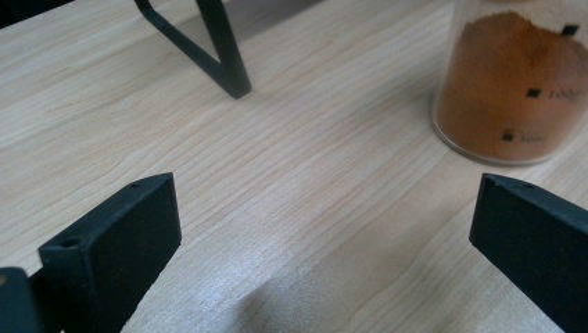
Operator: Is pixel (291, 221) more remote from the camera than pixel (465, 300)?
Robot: yep
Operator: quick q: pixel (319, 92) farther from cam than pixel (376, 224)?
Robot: yep
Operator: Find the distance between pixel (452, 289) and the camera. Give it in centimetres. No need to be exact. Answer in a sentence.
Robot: From where the picture was taken, pixel (452, 289) is about 14 cm away.
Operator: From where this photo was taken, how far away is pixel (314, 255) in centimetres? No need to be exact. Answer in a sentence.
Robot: The distance between the camera and pixel (314, 255) comes out to 16 cm.
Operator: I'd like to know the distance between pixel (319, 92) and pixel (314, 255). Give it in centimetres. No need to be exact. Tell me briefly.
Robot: distance from pixel (319, 92) to pixel (314, 255) is roughly 13 cm
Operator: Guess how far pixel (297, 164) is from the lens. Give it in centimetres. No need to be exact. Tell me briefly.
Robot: Along the camera's viewing axis, pixel (297, 164) is 20 cm out.
